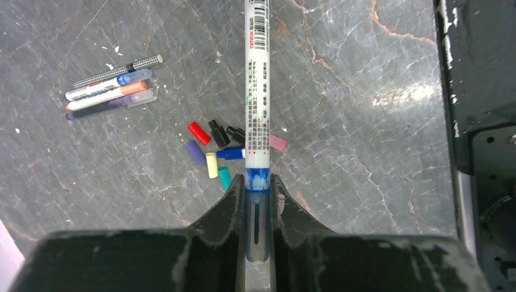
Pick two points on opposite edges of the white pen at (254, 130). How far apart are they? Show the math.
Actual span ≈ 1.1 cm
Edge pixels: (245, 130), (269, 130)
Span in the image = 269 - 245 = 24 px
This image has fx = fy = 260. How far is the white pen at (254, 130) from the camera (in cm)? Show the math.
Depth = focal length × actual span / span in the image = 260 × 1.1 / 24 = 11.9 cm
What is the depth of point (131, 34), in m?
0.302
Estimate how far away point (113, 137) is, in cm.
35.4
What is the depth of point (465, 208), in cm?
28.4
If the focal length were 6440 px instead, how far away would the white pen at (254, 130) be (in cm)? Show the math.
Depth = focal length × actual span / span in the image = 6440 × 1.1 / 24 = 295.2 cm
